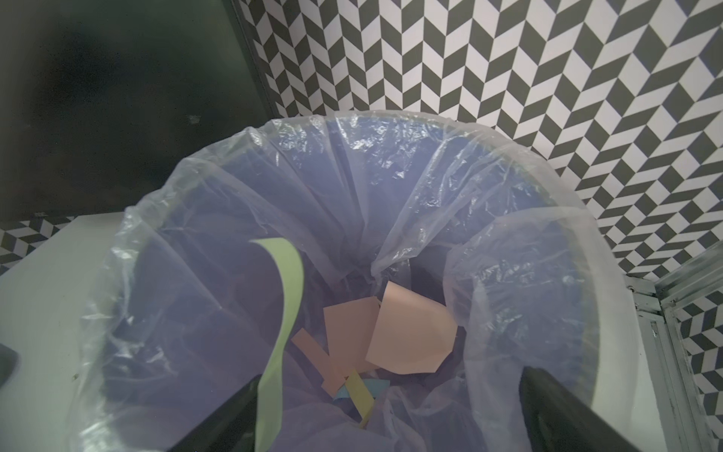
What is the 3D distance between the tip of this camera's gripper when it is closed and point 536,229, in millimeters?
109

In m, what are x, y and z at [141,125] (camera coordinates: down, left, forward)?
(-0.092, 0.211, 0.226)

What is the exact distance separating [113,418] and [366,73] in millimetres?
364

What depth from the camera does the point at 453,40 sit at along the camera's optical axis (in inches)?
10.82

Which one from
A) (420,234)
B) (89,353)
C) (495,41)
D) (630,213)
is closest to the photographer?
(89,353)

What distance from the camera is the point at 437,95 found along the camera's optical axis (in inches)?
12.73

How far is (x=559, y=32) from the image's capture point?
0.799 feet

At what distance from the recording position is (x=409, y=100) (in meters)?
0.339

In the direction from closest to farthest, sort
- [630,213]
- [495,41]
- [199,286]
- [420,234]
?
[199,286] → [420,234] → [495,41] → [630,213]

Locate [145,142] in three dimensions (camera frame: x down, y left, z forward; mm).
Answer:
(-81, 217, 236)

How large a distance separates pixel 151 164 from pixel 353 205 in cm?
20.4

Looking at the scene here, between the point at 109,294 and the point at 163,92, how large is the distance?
0.177 meters

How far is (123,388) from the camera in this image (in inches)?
4.09

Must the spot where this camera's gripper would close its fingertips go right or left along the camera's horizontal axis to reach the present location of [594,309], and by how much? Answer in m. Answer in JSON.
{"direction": "right", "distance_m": 0.088}

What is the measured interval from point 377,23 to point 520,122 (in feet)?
0.667

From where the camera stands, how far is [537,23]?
0.798 ft

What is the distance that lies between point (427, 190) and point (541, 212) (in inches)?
3.56

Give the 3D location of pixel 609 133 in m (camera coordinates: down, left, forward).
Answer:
(-0.110, -0.267, 0.289)

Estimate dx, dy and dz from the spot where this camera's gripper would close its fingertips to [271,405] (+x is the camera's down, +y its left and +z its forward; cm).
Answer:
(1.0, 4.6, 0.3)

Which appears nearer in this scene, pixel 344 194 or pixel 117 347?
pixel 117 347

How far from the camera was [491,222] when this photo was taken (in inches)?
6.68

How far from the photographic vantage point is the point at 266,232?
212 mm

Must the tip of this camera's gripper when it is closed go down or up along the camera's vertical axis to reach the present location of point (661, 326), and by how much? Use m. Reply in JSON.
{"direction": "down", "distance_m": 0.076}

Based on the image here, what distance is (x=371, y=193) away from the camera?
0.798 ft

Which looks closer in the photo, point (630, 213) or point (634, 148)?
point (634, 148)

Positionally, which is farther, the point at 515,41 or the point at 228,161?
the point at 515,41

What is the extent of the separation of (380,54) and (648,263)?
0.498 meters
